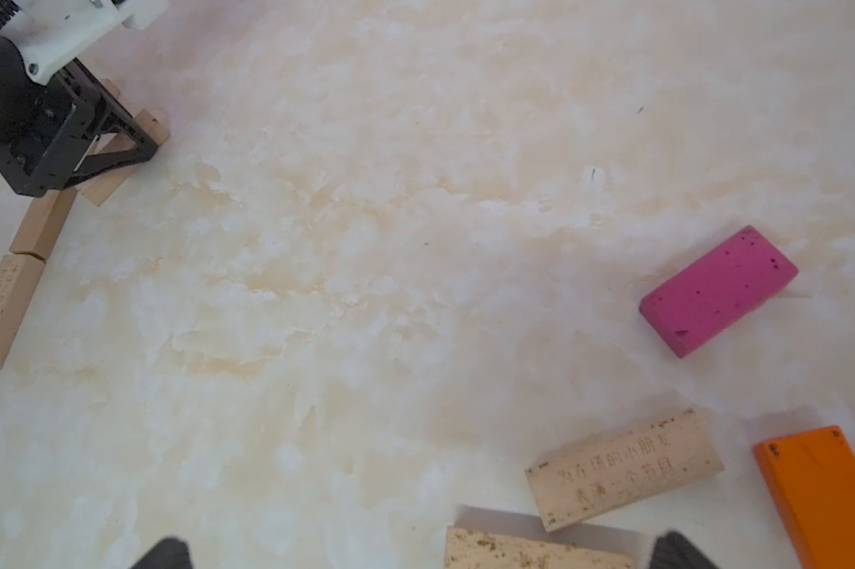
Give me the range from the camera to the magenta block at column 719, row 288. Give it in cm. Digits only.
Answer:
23.2
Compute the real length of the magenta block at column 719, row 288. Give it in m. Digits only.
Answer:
0.064
